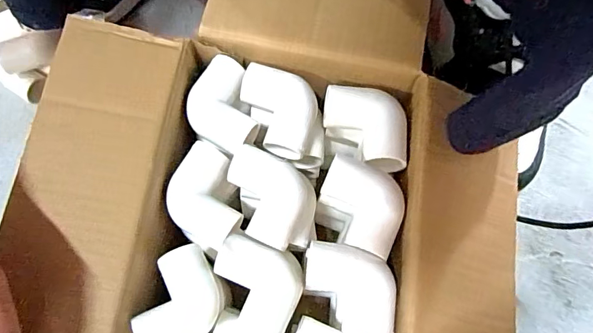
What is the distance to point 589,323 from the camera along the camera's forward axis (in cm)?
37.8

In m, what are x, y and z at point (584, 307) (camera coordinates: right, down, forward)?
(0.241, 0.120, 0.383)

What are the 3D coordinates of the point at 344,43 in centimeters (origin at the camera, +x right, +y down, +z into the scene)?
(3.1, -8.2, 30.2)

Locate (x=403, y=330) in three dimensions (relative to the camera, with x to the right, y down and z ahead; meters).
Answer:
(0.061, 0.094, 0.248)

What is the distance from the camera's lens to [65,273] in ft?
0.763

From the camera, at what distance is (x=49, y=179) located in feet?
0.812

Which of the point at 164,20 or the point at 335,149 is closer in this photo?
the point at 335,149

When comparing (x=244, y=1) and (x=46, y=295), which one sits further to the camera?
(x=244, y=1)

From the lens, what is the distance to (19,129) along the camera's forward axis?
1.355ft

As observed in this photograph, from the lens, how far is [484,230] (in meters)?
0.283

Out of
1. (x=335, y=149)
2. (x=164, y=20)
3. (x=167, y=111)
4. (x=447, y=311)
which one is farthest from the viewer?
(x=164, y=20)

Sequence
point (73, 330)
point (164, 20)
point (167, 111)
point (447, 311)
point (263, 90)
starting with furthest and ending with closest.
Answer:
1. point (164, 20)
2. point (263, 90)
3. point (167, 111)
4. point (447, 311)
5. point (73, 330)

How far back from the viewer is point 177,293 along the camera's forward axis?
0.844 feet

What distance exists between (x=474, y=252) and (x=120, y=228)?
8.42 inches

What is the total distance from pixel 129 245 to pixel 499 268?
0.745ft

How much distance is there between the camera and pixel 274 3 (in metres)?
0.306

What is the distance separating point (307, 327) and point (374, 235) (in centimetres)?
7.6

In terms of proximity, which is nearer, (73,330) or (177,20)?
(73,330)

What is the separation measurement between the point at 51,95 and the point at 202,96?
97mm

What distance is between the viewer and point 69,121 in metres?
0.264

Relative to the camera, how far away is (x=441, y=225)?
0.870 feet

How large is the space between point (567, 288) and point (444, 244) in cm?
20.2

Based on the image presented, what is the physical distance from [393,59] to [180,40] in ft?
0.468
